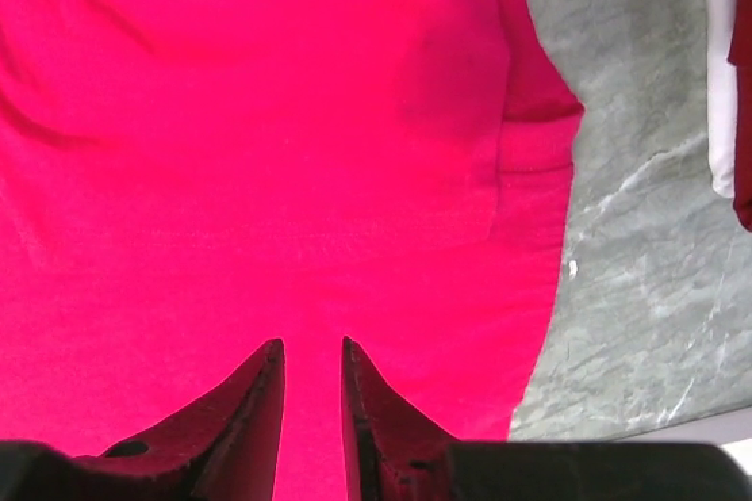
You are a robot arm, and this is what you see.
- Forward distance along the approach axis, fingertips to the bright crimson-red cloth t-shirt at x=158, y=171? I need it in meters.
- ~0.090m.
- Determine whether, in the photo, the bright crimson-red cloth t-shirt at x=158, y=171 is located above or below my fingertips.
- Above.
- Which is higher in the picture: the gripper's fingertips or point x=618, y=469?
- The gripper's fingertips.
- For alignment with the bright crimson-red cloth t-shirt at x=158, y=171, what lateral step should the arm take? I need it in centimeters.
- Left: 6.4cm.
